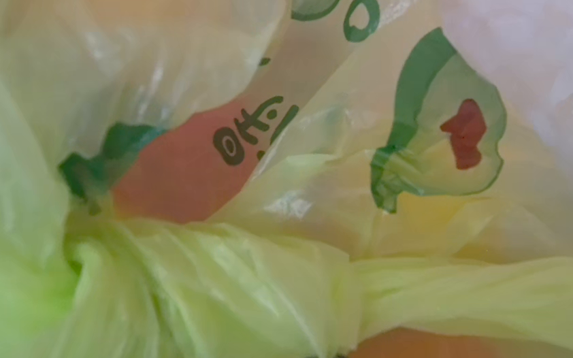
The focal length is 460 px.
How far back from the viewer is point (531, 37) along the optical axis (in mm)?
236

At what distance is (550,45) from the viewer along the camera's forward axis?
0.234 metres

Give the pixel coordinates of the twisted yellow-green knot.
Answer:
(228, 282)

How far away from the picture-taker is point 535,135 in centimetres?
22.1

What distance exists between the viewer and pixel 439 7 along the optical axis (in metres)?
0.240

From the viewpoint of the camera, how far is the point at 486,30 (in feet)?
0.777
